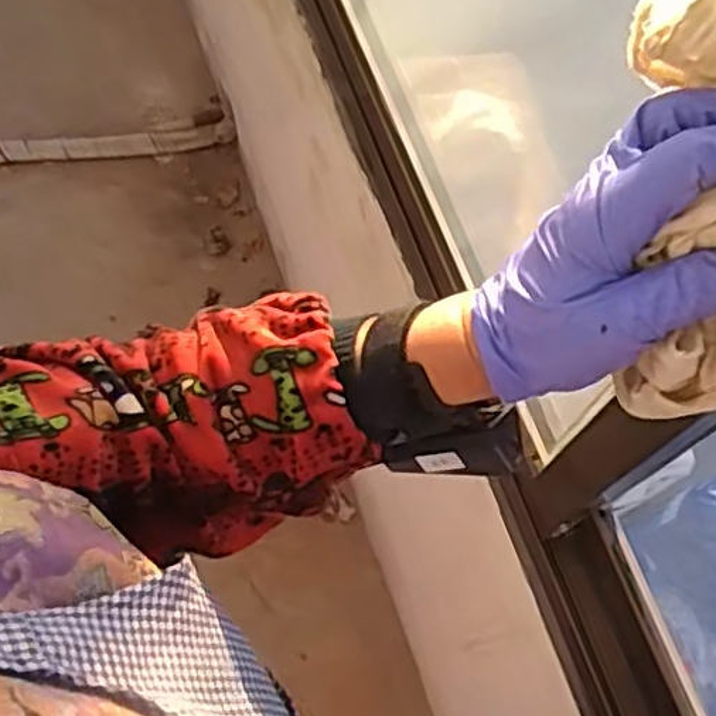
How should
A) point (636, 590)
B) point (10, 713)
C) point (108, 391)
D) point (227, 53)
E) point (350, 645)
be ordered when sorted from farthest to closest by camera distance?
1. point (227, 53)
2. point (350, 645)
3. point (636, 590)
4. point (108, 391)
5. point (10, 713)

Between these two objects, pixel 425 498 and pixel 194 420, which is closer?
pixel 194 420

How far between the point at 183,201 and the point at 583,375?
1.505 m

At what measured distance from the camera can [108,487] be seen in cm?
40.3

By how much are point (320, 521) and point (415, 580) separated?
0.708ft

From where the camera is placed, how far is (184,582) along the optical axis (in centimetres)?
36.3

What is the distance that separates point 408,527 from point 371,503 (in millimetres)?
77

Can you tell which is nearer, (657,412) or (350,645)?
(657,412)

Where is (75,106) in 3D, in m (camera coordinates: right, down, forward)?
(-0.714, -0.633, 2.161)

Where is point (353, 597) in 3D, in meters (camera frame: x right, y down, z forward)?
(-0.008, 0.410, 1.428)

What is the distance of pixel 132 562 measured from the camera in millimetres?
349

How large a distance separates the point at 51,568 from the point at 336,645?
45.60 inches

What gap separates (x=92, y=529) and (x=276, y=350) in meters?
0.115

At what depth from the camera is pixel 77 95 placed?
7.078ft

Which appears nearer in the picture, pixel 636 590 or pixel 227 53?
pixel 636 590

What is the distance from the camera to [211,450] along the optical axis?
0.410 meters

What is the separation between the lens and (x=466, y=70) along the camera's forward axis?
133.2 cm

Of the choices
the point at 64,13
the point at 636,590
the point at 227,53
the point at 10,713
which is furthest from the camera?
the point at 64,13

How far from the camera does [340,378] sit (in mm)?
400

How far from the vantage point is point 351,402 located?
1.305ft

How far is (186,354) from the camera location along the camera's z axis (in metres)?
0.424

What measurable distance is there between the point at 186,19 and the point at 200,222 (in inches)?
30.17

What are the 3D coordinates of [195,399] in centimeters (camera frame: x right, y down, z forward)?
(-7.9, 2.1, 41.0)
